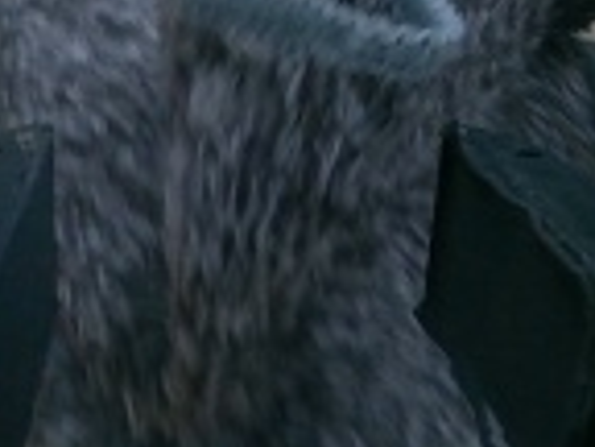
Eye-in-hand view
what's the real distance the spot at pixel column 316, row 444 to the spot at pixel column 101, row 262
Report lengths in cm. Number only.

4.3

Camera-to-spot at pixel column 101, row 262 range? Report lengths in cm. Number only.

13.4

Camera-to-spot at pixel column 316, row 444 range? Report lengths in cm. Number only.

14.1

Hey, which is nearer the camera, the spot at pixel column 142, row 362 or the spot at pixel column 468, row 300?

spot at pixel column 468, row 300

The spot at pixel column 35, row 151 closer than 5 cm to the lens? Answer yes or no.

No.

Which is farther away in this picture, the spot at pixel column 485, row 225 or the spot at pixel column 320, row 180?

spot at pixel column 320, row 180

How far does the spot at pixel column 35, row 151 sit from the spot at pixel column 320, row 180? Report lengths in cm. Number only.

4.7

